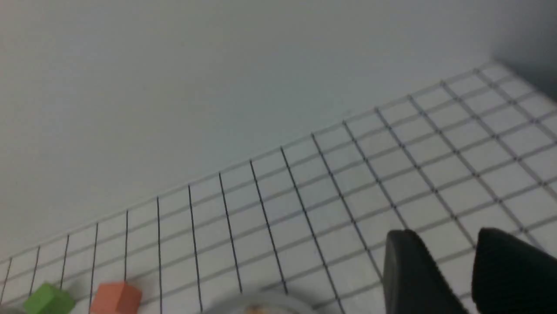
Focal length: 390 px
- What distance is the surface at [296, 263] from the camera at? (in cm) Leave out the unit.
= 41.9
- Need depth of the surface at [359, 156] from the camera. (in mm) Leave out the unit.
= 480
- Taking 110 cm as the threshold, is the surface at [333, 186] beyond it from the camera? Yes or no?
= No.
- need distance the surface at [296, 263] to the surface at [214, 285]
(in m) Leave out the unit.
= 0.096
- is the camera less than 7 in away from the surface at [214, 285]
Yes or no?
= No.
